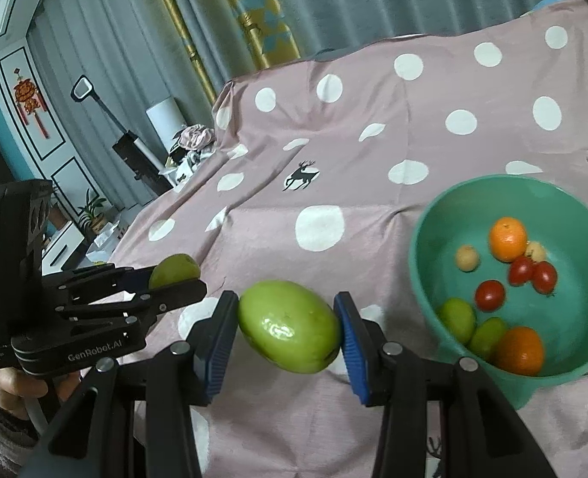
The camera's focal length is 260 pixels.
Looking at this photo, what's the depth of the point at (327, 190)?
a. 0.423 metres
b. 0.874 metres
a
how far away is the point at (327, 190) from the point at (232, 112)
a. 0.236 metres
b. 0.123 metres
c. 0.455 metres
c
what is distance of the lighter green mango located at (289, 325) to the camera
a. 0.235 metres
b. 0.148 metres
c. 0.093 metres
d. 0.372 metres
c
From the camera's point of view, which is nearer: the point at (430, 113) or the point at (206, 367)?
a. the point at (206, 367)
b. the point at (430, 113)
a
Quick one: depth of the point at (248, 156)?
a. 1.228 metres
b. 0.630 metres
b
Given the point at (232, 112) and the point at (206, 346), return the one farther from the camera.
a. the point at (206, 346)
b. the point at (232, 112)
b
